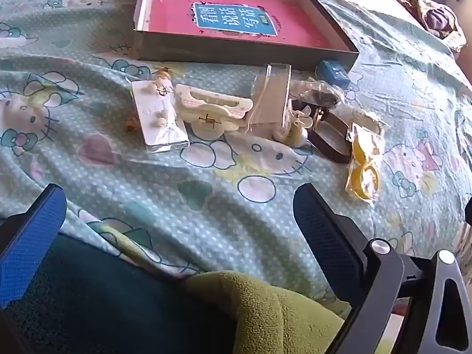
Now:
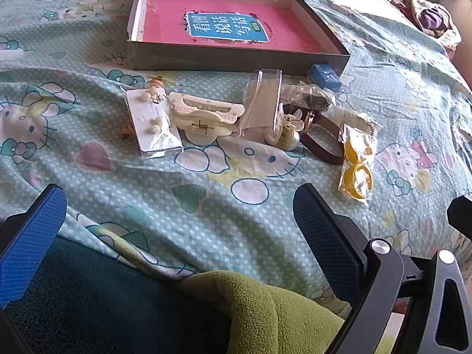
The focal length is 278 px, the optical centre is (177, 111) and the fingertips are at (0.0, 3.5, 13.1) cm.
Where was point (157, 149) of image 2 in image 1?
[162, 143]
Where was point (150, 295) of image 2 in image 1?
[153, 295]
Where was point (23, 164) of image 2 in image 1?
[23, 156]
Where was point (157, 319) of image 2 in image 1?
[160, 320]
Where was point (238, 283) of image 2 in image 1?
[245, 285]
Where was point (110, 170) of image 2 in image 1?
[113, 164]
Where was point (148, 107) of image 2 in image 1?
[154, 99]
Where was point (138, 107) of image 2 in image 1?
[144, 99]
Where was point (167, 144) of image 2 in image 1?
[173, 138]
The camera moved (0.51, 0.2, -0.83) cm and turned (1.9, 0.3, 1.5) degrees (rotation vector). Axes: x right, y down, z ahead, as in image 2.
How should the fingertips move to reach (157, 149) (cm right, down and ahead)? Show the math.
Match in image 1: (162, 143)
Lens distortion: small
Without the rotation = (162, 143) rotated by (-1.9, -0.3, -1.5) degrees = (161, 153)
Shift in x = 161 − 157 = 4 px, too small to triangulate
Depth by eye ≈ 24.1 cm
Right of the camera = (x − centre x) × depth ÷ focal length = (157 − 177) × 24.1 ÷ 278 = -1.7 cm
Down from the camera = (y − centre y) × depth ÷ focal length = (149 − 111) × 24.1 ÷ 278 = 3.3 cm
From the fingertips = (right, down, depth) − fingertips = (-1.7, 3.3, 24.1) − (0.0, 3.5, 13.1) = (-1.7, -0.2, 11.0) cm
Between the fingers? no
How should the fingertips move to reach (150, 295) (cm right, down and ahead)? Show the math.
Match in image 1: (153, 295)
Lens distortion: large, but it has little effect on this depth
Without the rotation = (153, 295) rotated by (-1.9, -0.3, -1.5) degrees = (156, 309)
Shift in y = 309 − 295 = 14 px
Pixels from centre = 309 − 111 = 198 px
Depth = (focal length × move down − pixels from centre × move ahead) ÷ shift = (278 × 0.2 − 198 × (-0.83)) ÷ 14 = (55.6 − (-164.34)) ÷ 14 = 219.94 ÷ 14 = 15.7 cm
Right of the camera ≈ -1.8 cm
Down from the camera ≈ 12.4 cm
From the fingertips = (right, down, depth) − fingertips = (-1.8, 12.4, 15.7) − (0.0, 3.5, 13.1) = (-1.8, 8.9, 2.6) cm
Between the fingers? no
